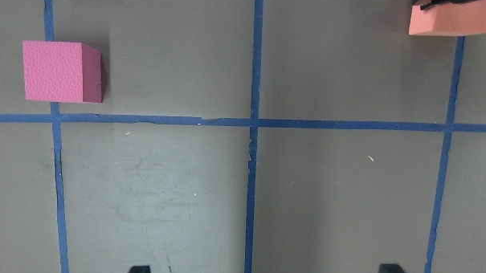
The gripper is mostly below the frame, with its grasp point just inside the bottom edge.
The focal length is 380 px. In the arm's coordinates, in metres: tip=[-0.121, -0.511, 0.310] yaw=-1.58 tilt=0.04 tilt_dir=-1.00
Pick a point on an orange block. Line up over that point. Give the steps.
Orange block: at (447, 18)
Where the gripper would land: (243, 165)
Gap right in the picture ≈ 0.207 m
Gap up in the picture ≈ 0.155 m
Picture right, in the arm's axes = (cos(yaw), sin(yaw)) = (cos(-1.58), sin(-1.58)) = (-0.009, -1.000)
Picture up, in the arm's axes = (-sin(yaw), cos(yaw)) = (1.000, -0.009)
Move = gap right × picture right + gap up × picture up = 0.207 × (-0.009, -1.000) + 0.155 × (1.000, -0.009) = (0.153, -0.208) m
Target = tip + move = (-0.121, -0.511) + (0.153, -0.208) = (0.032, -0.719) m
Length of the move = √(0.153² + (-0.208)²) = 0.258 m
Already lined up (within 0.02 m)? 0.258 ≥ 0.02, so no
